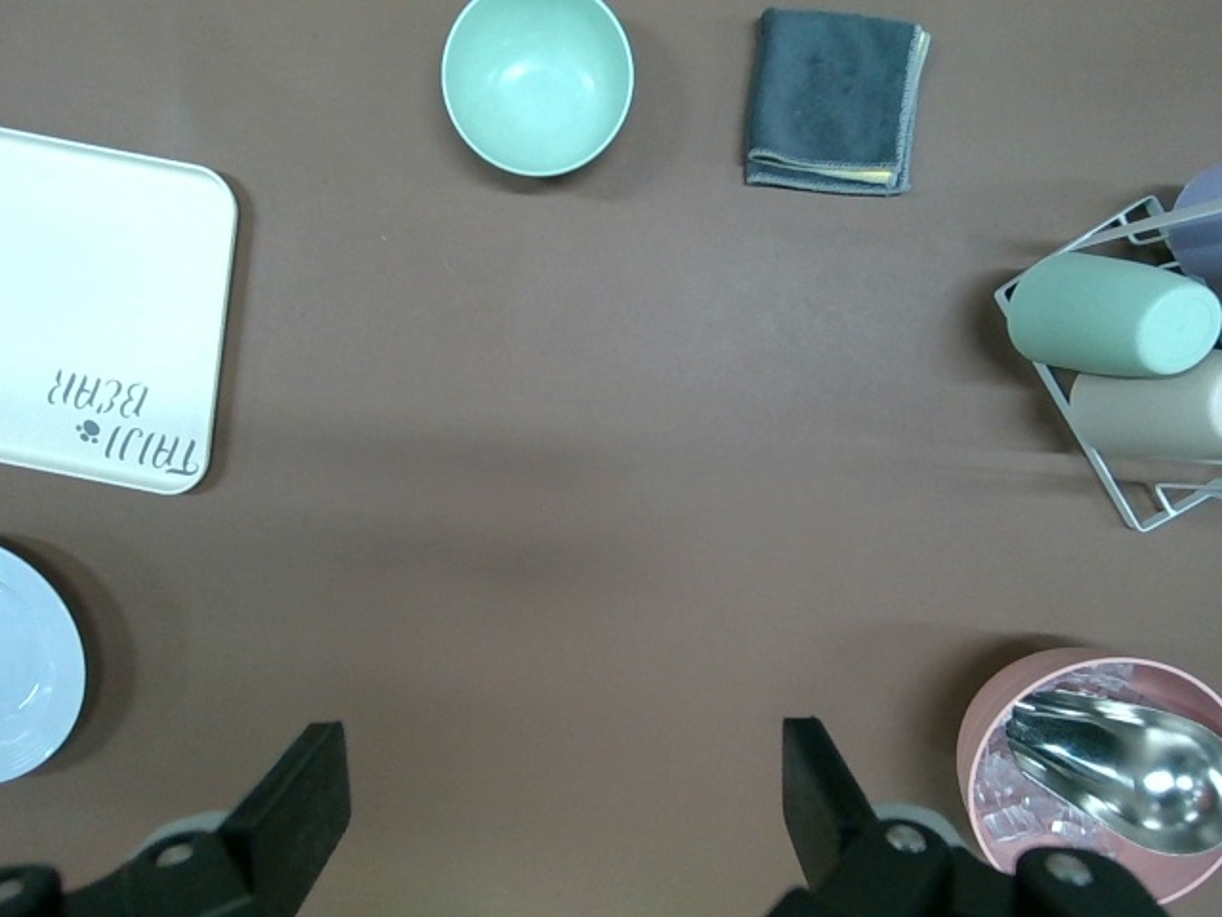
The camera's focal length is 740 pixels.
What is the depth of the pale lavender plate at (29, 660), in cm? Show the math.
True span ≈ 16.1 cm
Edges: (43, 575), (43, 763)
Span in pixels = 763 - 575 = 188 px
Distance = focal length · true span / span in pixels = 740 · 16.1 / 188 = 63.4 cm
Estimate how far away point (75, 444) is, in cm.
61.4
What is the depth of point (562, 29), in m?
0.548
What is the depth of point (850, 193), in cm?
56.4
